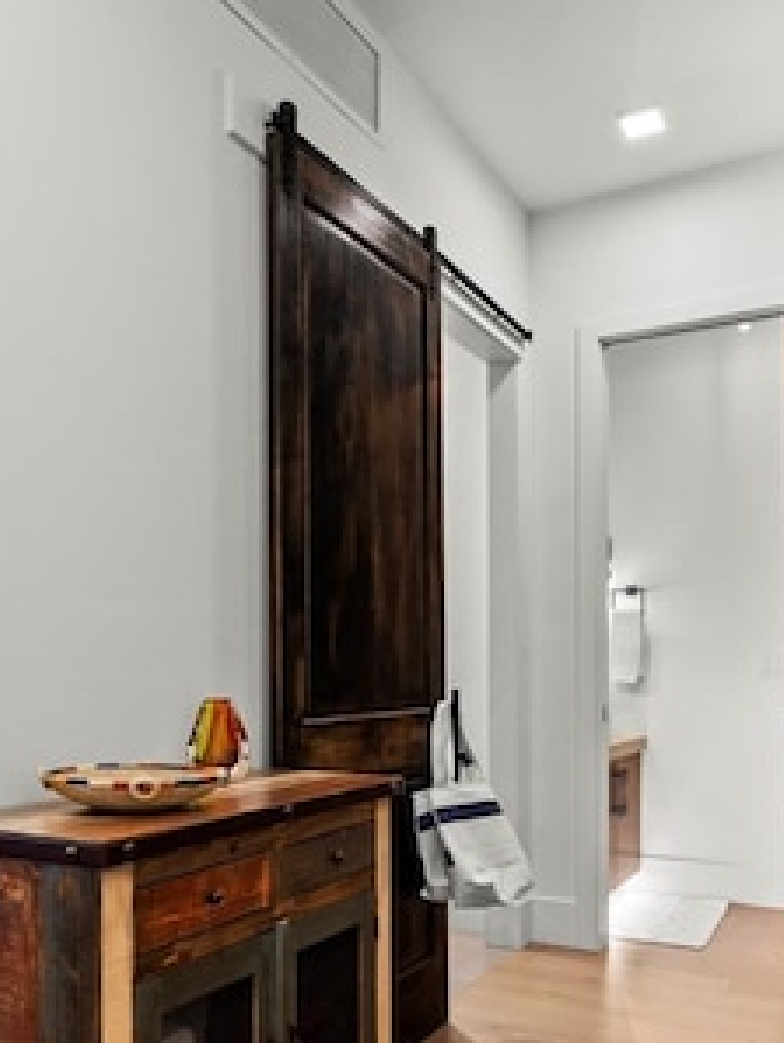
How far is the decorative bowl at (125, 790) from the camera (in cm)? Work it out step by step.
Edge pixels: (40, 780), (232, 780)
Physical size ≈ 30.3 cm
Size in the image = 232 - 40 = 192 px
Focal length ≈ 1020 px
Depth = focal length × physical size / size in the image = 1020 × 30.3 / 192 = 161.0 cm
